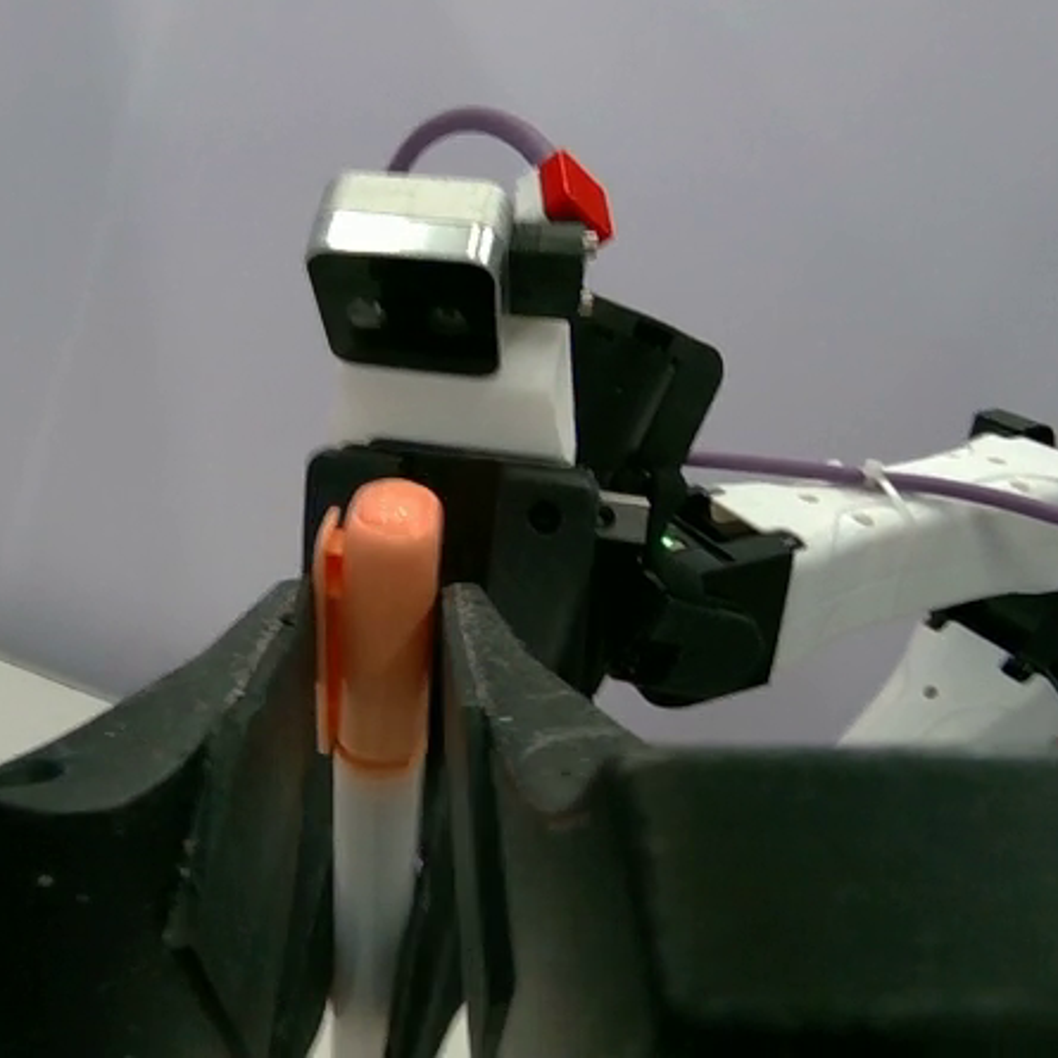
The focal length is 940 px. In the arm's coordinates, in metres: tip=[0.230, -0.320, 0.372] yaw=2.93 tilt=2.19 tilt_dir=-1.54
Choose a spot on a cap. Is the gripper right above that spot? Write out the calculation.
Cap: pixel (381, 559)
Spot straight below the gripper: (376, 600)
Offset right in the image ~ -0.003 m
Offset up in the image ~ -0.012 m, ignoring height (the point only appears above the landing spot because of the viewpoint)
Image right, in the arm's axes = (cos(yaw), sin(yaw)) = (cos(2.93), sin(2.93)) = (-0.978, 0.210)
Image up, in the arm's axes = (-sin(yaw), cos(yaw)) = (-0.210, -0.978)
Move = offset right * image right + offset up * image up = -0.003 * (-0.978, 0.210) + (-0.012) * (-0.210, -0.978) = (0.005, 0.011) m
Goal = tip + move = (0.230, -0.320) + (0.005, 0.011) = (0.235, -0.309) m
Distance to move = sqrt(0.005**2 + 0.011**2) = 0.012 m
Lined up (within 0.02 m)? 0.012 < 0.02, so yes
